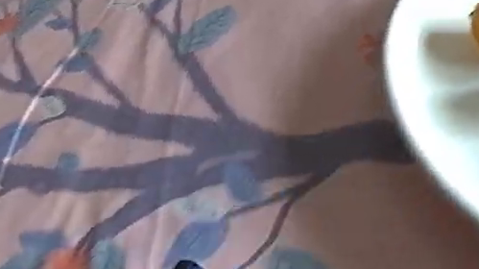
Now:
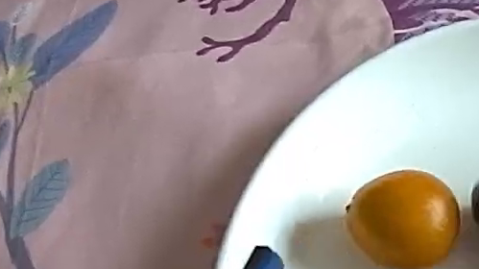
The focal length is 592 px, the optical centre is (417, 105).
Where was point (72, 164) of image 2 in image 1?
[237, 9]
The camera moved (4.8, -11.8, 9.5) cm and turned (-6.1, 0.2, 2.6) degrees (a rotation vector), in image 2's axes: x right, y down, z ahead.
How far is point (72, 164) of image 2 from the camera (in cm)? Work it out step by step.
Match in image 1: (237, 9)
Lens distortion: too large to triangulate
Depth by eye ~ 24.2 cm
